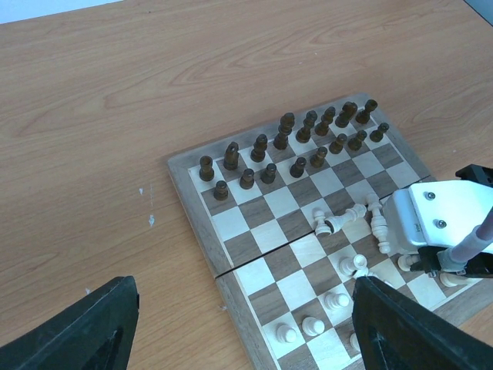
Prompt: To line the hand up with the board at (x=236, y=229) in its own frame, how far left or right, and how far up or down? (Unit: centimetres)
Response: Move 1 centimetre left and 10 centimetres down.

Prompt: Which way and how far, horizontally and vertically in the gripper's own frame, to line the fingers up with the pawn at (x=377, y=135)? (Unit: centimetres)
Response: It's 16 centimetres right and 3 centimetres down.

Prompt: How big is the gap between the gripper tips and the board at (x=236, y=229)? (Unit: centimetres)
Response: It's 22 centimetres.

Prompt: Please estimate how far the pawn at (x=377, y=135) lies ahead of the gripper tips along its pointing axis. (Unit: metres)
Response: Looks like 0.29 metres.

